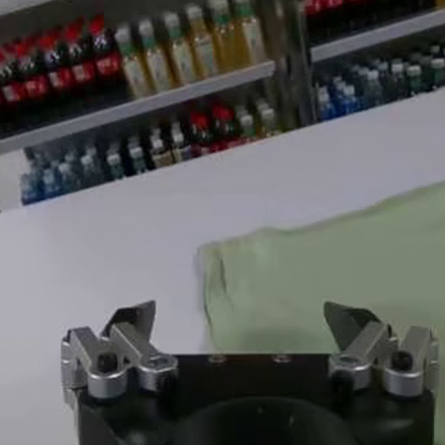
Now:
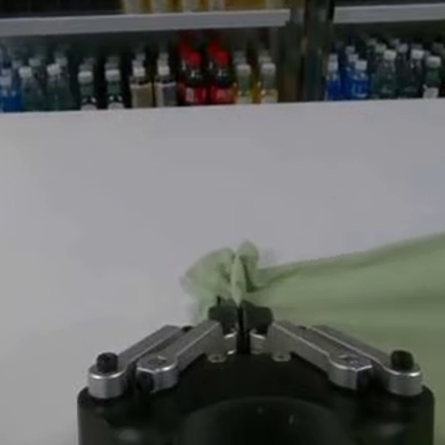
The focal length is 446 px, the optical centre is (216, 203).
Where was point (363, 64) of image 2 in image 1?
[351, 88]
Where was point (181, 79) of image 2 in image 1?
[195, 141]
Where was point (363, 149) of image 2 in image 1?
[329, 157]
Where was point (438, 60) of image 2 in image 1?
[418, 67]
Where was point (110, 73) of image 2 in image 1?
[133, 151]
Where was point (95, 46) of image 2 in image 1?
[117, 132]
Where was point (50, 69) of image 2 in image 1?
[83, 160]
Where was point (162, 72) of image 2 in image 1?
[177, 139]
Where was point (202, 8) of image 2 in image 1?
[199, 79]
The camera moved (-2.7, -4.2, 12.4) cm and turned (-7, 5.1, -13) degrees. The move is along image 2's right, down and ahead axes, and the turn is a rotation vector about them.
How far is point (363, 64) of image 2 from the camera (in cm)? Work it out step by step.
In image 1: (351, 88)
Lens distortion: small
Without the rotation = (351, 88) rotated by (7, -5.1, 13) degrees = (341, 62)
Parallax in x = 341 - 363 = -22 px
Pixels from centre = 341 - 216 = 125 px
Depth = (focal length * move right - pixels from centre * move ahead) / parallax = (446 * (-2.7) - 125 * 12.4) / (-22) = (-1204.2 - 1550) / (-22) = -2754.2 / (-22) = 125.2 cm
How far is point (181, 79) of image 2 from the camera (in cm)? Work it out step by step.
In image 1: (195, 141)
Lens distortion: small
Without the rotation = (195, 141) rotated by (7, -5.1, 13) degrees = (176, 76)
Parallax in x = 176 - 181 = -5 px, too small to triangulate
Depth by eye ~ 124.1 cm
